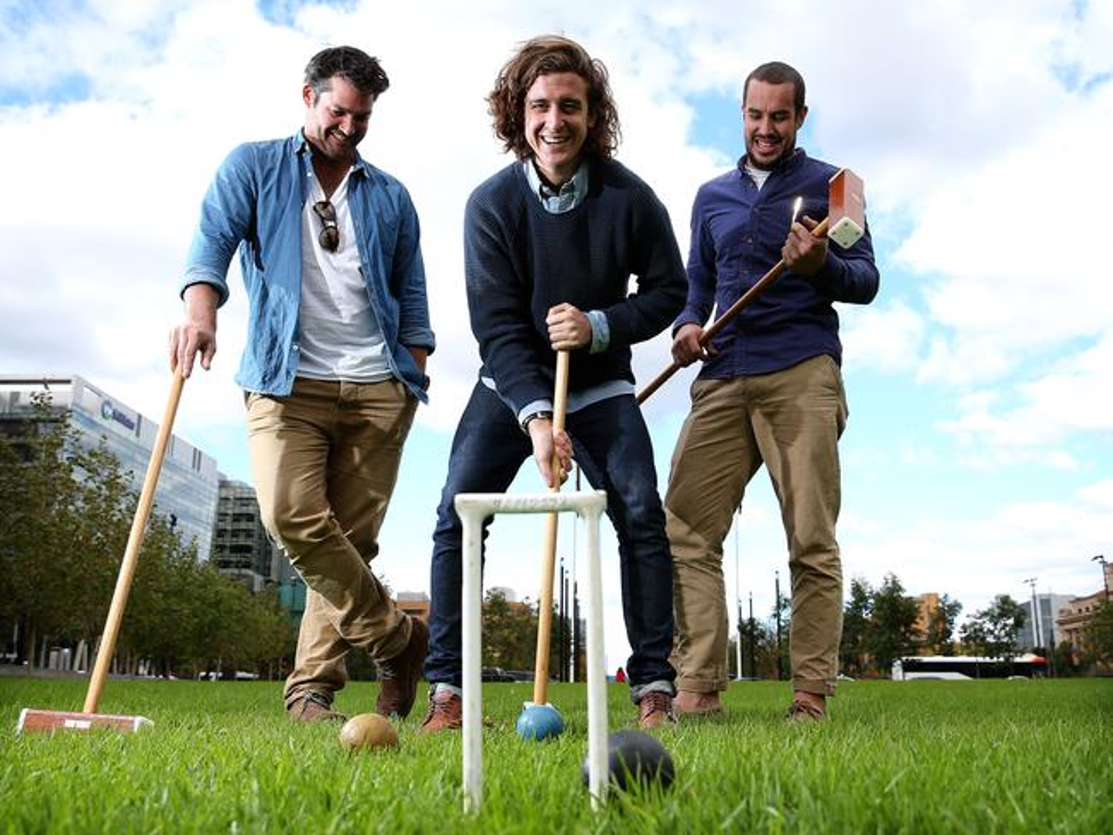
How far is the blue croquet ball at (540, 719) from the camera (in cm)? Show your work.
Endpoints: (515, 724), (565, 724)
Actual span ≈ 15.4 cm
Apparent span = 565 − 515 = 50 px
Focal length ≈ 1100 px
Depth = focal length × actual span / apparent span = 1100 × 15.4 / 50 = 338.8 cm
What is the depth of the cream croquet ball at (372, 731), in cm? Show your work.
Endpoints: (339, 735), (398, 731)
Actual span ≈ 16.7 cm
Apparent span = √((398 − 339)² + (735 − 731)²) = 59 px
Depth = focal length × actual span / apparent span = 1100 × 16.7 / 59 = 311.4 cm
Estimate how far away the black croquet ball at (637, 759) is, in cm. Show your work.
Endpoints: (608, 763), (674, 763)
Actual span ≈ 13.2 cm
Apparent span = 674 − 608 = 66 px
Depth = focal length × actual span / apparent span = 1100 × 13.2 / 66 = 220.0 cm
